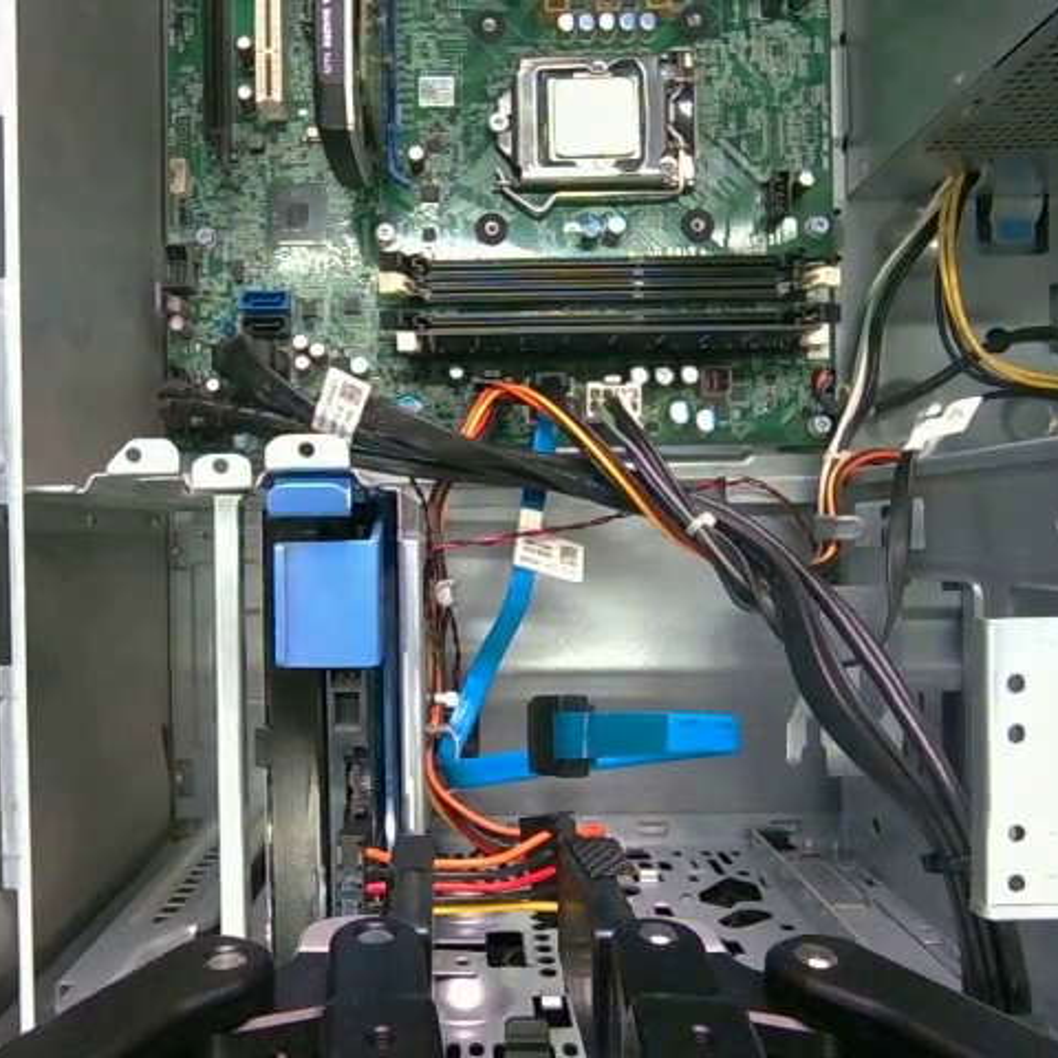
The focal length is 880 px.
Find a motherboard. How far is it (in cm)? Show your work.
Pixel: (437, 197)
Edge pixels: (168, 223), (834, 223)
Span in the image = 834 - 168 = 666 px
Real span ≈ 24.4 cm
Distance = focal length * real span / span in the image = 880 * 24.4 / 666 = 32.2 cm
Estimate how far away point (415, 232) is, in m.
0.321
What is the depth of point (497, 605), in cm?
33.7
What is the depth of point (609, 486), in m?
0.271
